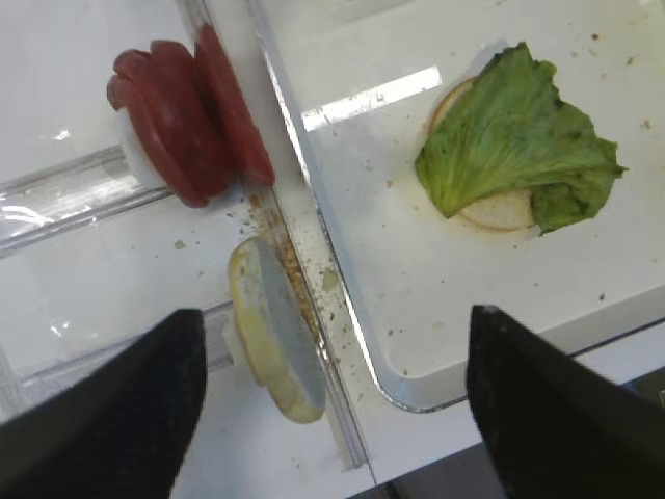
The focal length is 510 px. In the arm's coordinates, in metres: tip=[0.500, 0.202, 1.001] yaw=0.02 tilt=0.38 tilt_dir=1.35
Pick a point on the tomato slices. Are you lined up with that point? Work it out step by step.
Tomato slices: pixel (188, 119)
Spot straight below the gripper: (305, 270)
Gap right in the picture: about -0.054 m
Gap up in the picture: about 0.076 m
Picture right, in the arm's axes = (cos(yaw), sin(yaw)) = (cos(0.02), sin(0.02)) = (1.000, 0.020)
Picture up, in the arm's axes = (-sin(yaw), cos(yaw)) = (-0.020, 1.000)
Move = gap right * picture right + gap up * picture up = -0.054 * (1.000, 0.020) + 0.076 * (-0.020, 1.000) = (-0.056, 0.075) m
Target = tip + move = (0.500, 0.202) + (-0.056, 0.075) = (0.444, 0.277) m
Length of the move = sqrt((-0.056)^2 + 0.075^2) = 0.094 m
Lined up (within 0.02 m)? 0.094 >= 0.02, so no
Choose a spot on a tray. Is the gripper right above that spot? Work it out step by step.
Tray: pixel (436, 344)
Spot straight below the gripper: (305, 270)
Gap right in the picture: about 0.078 m
Gap up in the picture: about -0.047 m
Picture right, in the arm's axes = (cos(yaw), sin(yaw)) = (cos(0.02), sin(0.02)) = (1.000, 0.020)
Picture up, in the arm's axes = (-sin(yaw), cos(yaw)) = (-0.020, 1.000)
Move = gap right * picture right + gap up * picture up = 0.078 * (1.000, 0.020) + (-0.047) * (-0.020, 1.000) = (0.079, -0.045) m
Target = tip + move = (0.500, 0.202) + (0.079, -0.045) = (0.579, 0.157) m
Length of the move = sqrt(0.079^2 + (-0.045)^2) = 0.091 m
Lined up (within 0.02 m)? 0.091 >= 0.02, so no
